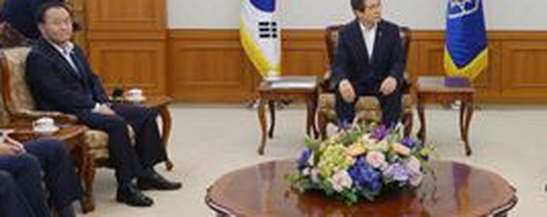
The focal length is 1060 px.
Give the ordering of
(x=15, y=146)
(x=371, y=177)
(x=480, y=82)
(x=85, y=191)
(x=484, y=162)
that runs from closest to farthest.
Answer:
(x=371, y=177) < (x=15, y=146) < (x=85, y=191) < (x=484, y=162) < (x=480, y=82)

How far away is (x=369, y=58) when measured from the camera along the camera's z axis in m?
7.66

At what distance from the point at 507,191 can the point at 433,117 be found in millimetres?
5279

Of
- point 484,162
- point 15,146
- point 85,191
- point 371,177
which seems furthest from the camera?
point 484,162

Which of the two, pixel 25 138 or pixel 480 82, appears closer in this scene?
pixel 25 138

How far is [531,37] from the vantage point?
411 inches

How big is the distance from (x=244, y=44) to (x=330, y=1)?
98cm

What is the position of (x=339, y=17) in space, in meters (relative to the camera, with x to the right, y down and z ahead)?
(0.65, -0.91, 10.57)

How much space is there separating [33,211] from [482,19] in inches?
239

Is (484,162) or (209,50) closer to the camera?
(484,162)

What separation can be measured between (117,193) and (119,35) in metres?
4.30

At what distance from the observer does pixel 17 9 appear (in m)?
7.35

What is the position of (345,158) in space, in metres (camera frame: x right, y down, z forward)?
(0.30, 0.21, 4.40)

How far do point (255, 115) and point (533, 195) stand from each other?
3976 mm

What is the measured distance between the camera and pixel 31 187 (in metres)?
5.07

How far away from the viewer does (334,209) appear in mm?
4325

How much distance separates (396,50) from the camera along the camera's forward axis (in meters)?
7.67

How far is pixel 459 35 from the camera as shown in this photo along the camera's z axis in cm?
1005

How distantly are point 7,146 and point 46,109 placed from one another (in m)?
1.27

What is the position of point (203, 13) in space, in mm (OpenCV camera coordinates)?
(-687, -949, 10749)

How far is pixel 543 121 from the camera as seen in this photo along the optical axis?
9.59 m

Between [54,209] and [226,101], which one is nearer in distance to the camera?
[54,209]

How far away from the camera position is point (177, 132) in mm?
9158
